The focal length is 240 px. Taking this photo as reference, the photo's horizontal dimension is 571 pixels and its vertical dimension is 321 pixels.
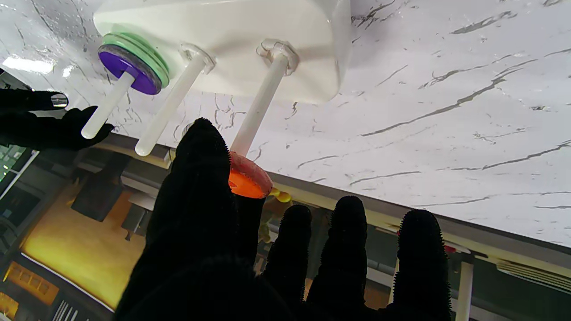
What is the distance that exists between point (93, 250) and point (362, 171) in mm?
927

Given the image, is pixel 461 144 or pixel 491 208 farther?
pixel 491 208

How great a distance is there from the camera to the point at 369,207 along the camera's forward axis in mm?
631

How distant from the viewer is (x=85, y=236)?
84.8cm

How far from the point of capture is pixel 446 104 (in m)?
0.182

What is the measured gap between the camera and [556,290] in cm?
49.2

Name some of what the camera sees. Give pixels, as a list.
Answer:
- green ring (149, 55)

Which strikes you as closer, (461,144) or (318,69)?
(318,69)

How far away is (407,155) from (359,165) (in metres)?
0.069

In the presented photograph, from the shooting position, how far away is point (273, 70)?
0.153 m

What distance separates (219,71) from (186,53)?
0.093 feet

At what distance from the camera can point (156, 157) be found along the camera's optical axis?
0.907 meters

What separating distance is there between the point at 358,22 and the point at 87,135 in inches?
8.63

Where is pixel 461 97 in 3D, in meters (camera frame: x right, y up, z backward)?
(0.132, 0.050, -0.172)

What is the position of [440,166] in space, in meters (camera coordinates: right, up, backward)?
(0.171, 0.002, -0.253)

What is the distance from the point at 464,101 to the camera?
0.174 metres

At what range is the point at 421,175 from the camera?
11.12 inches

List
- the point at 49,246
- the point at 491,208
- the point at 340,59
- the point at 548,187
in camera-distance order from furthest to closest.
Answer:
the point at 49,246 → the point at 491,208 → the point at 548,187 → the point at 340,59
